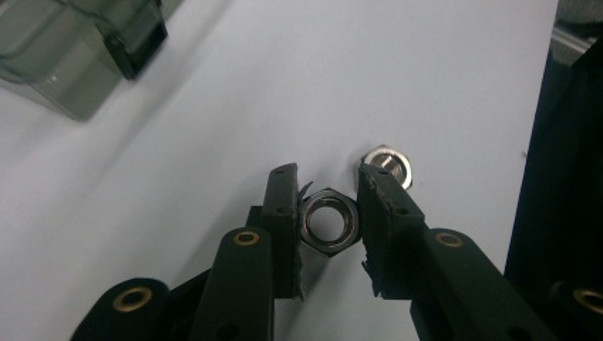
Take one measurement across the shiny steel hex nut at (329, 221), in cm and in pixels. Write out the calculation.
True size ≈ 2.1 cm
Edge pixels: (328, 189), (331, 256)
Size in the image = √((331 - 328)² + (256 - 189)²) = 67 px
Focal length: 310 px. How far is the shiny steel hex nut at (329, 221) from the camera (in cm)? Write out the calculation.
Distance = focal length · true size / size in the image = 310 · 2.1 / 67 = 9.7 cm
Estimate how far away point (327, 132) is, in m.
0.140
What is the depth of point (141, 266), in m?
0.113
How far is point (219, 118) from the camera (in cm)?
13.5
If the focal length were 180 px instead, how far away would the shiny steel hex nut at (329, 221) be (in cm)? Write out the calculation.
Distance = focal length · true size / size in the image = 180 · 2.1 / 67 = 5.6 cm
